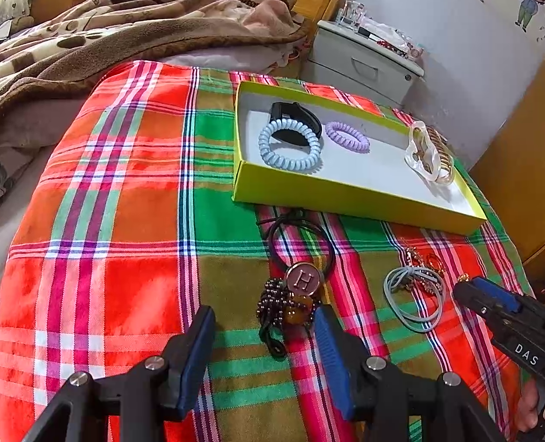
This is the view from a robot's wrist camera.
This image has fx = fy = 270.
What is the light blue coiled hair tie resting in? The shallow box with yellow-green sides
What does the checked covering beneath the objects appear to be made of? It appears to be made of woven fabric.
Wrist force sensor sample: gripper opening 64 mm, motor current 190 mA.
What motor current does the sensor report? 190 mA
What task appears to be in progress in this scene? Sorting hair ties into a box
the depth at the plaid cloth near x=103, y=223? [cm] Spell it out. Fourteen centimetres
